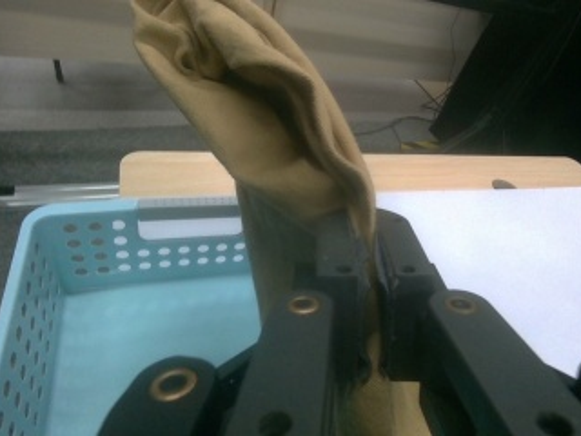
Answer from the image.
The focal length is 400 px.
what is distance between the fabric located at (255, 109) and pixel (186, 97)
Round it. If it isn't there, say "skip". -> approx. 2 centimeters
Find the distance between pixel (324, 324) and the camera. Round it. -> approx. 7 centimeters
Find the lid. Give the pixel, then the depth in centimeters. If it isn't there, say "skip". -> skip
